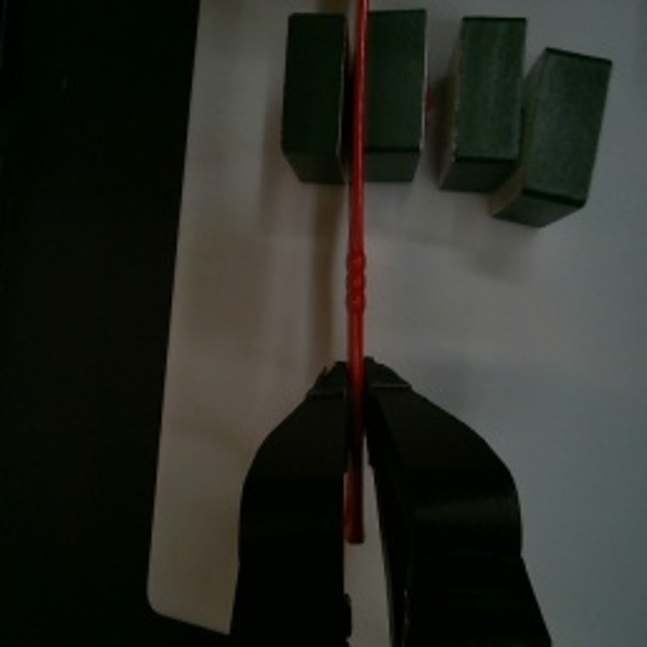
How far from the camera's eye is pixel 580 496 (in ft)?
0.514

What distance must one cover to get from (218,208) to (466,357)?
11.5 centimetres

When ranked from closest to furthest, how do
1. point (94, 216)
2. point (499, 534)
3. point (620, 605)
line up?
point (499, 534) → point (620, 605) → point (94, 216)

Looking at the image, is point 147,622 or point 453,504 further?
point 147,622

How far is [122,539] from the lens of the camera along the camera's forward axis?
0.181 metres

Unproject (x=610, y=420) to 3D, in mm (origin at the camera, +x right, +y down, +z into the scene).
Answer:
(112, 28, 155)

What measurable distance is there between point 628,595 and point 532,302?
0.311 ft

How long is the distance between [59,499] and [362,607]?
14.5 cm

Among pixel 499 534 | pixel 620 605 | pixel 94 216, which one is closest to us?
pixel 499 534

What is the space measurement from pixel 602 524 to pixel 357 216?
13.5cm

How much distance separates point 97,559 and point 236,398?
0.295 ft

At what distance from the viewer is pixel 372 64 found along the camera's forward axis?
5.00 inches

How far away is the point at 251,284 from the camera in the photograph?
0.170m

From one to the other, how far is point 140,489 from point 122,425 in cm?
2.3

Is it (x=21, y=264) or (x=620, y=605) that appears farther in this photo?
(x=21, y=264)

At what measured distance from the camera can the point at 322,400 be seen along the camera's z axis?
10.5cm

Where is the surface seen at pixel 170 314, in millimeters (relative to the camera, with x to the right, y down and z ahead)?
(-69, -4, 175)

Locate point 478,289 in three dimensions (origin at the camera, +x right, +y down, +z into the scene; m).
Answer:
(0.062, -0.011, 0.159)

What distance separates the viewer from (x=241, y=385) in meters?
0.172

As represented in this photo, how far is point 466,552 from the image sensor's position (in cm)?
7.1

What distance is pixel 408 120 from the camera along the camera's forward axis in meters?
0.126

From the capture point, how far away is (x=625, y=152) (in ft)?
0.498
